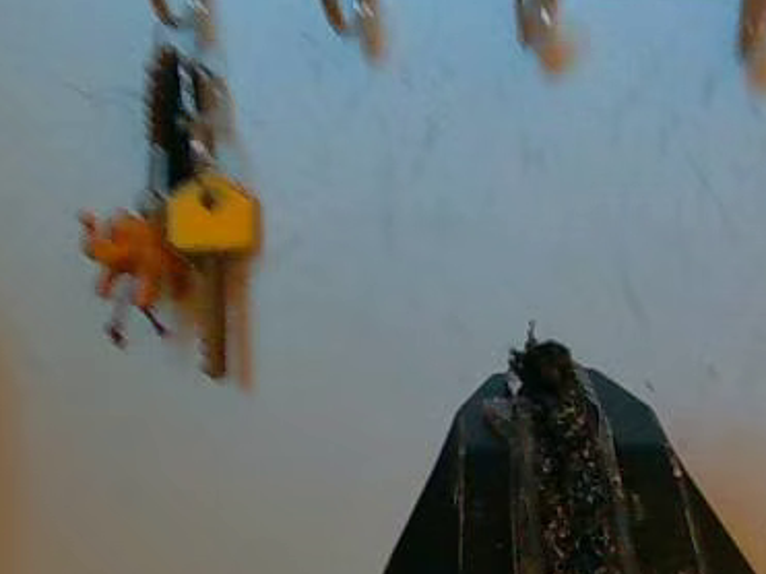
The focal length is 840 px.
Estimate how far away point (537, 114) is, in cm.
15.8
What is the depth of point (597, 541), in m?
0.075
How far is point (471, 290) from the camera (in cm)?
16.8
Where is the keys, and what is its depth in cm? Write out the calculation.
Position in the image: (193, 234)
Edge pixels: (213, 172), (213, 376)
Size in pixels = 376 - 172 = 204 px
Real size ~ 4.6 cm
Distance = focal length * real size / size in pixels = 840 * 4.6 / 204 = 18.9 cm
